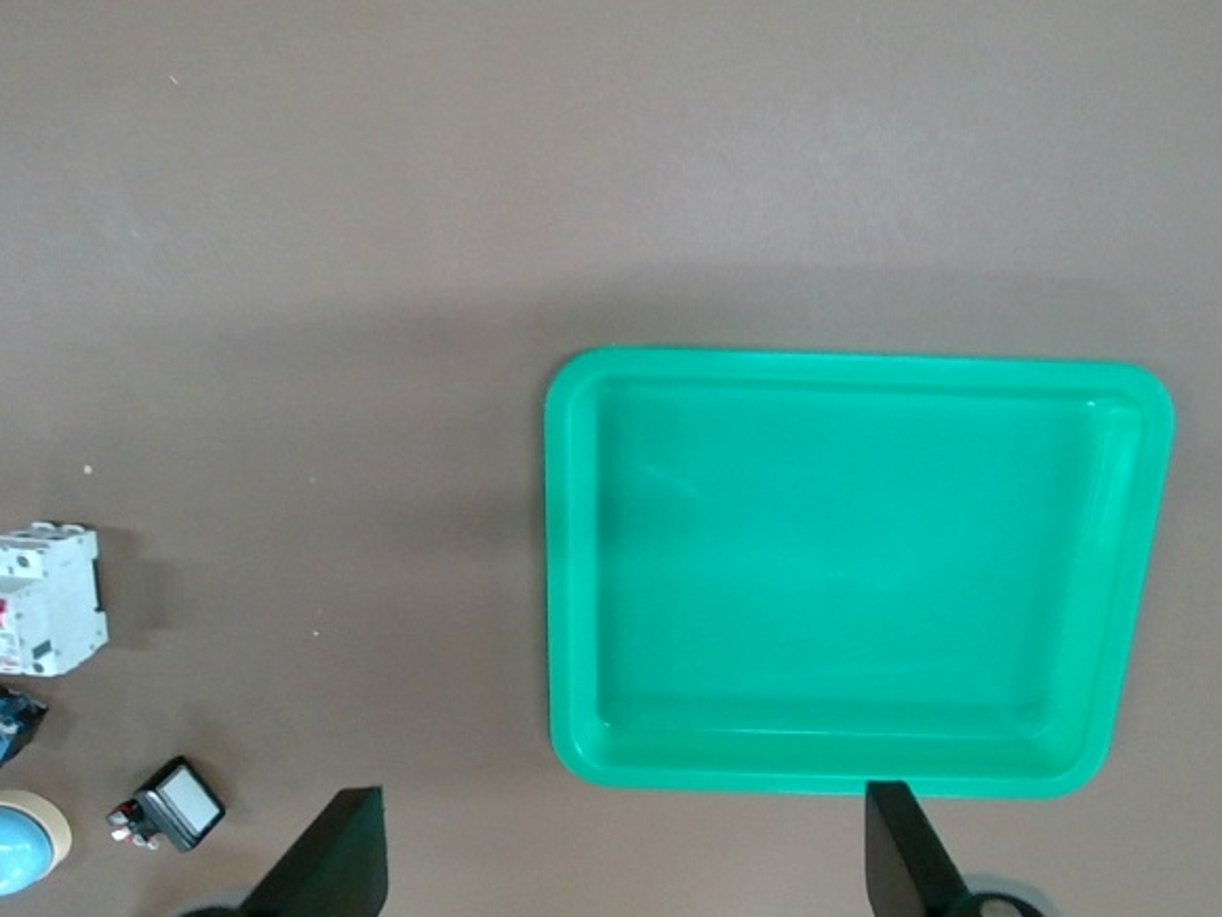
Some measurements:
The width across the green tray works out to 13 inches.
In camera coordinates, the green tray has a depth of 19 inches.
